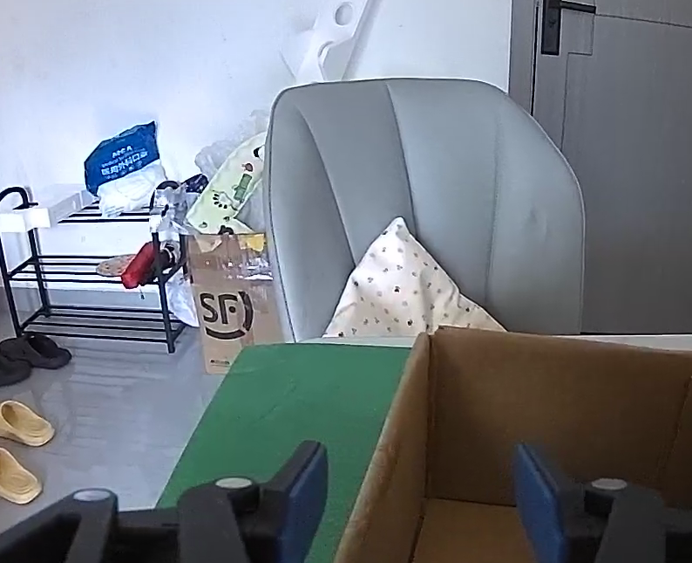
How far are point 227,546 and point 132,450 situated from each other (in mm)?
1645

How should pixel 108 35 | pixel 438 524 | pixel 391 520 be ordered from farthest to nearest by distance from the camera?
1. pixel 108 35
2. pixel 438 524
3. pixel 391 520

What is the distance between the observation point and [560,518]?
0.097m

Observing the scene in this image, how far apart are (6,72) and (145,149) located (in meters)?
0.653

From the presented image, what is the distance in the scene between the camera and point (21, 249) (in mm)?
2150

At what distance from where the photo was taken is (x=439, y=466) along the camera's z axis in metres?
0.320

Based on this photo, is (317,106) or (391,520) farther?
(317,106)

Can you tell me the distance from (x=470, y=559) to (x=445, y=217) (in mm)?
680

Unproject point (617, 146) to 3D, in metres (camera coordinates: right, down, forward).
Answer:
(0.805, -0.413, 1.800)

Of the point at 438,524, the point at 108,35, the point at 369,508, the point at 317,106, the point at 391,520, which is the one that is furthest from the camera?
the point at 108,35

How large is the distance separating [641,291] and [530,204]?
4.179 feet

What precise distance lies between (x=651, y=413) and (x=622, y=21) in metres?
1.731

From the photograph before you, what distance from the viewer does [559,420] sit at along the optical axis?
293 millimetres

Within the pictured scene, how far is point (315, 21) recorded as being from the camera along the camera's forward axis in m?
1.786

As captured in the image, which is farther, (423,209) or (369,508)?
(423,209)

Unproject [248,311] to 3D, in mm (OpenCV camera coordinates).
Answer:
(-267, 80, 1770)

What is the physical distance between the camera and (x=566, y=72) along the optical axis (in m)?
1.741

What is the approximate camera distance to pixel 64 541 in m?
0.088

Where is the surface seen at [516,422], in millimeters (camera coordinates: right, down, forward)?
(81, 68, 300)

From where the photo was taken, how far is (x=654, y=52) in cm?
167.6

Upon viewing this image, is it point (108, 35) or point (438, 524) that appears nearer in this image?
point (438, 524)

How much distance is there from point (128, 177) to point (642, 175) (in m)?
1.584

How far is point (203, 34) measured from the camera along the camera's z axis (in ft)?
6.067
